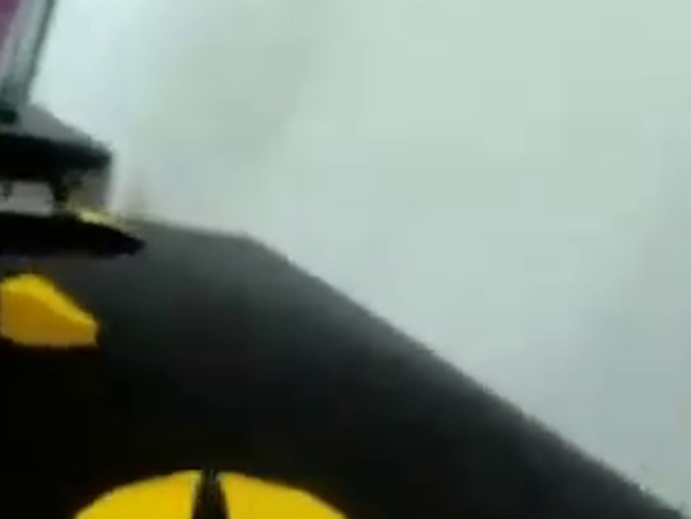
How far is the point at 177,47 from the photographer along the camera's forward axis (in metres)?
1.075

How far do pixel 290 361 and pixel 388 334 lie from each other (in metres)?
0.210

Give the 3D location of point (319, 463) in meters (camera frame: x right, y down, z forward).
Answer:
(-0.011, 0.131, 0.316)

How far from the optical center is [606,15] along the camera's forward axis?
0.499 meters

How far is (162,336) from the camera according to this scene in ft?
1.305

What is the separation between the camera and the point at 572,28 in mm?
530

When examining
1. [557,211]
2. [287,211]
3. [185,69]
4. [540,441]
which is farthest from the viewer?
[185,69]

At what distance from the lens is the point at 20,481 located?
7.49 inches

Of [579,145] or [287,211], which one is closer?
[579,145]

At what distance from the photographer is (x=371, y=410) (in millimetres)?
419

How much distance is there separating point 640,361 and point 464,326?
22.4cm

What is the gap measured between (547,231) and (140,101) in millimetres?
1016

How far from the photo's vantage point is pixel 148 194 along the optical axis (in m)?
1.103

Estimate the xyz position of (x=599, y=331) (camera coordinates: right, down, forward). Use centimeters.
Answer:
(27.8, 7.7, 51.0)

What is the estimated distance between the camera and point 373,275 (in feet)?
2.343

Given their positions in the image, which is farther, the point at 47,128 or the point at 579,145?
the point at 47,128

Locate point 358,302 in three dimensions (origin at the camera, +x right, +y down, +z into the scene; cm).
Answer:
(2.0, 6.0, 72.6)

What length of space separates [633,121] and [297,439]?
0.462 m

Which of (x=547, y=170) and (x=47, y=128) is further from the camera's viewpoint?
(x=47, y=128)

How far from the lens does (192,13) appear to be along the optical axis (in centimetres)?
104.6

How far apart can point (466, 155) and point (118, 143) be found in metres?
0.952

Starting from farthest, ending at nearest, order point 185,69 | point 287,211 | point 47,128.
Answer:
1. point 47,128
2. point 185,69
3. point 287,211

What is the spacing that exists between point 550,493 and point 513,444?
7.6 cm
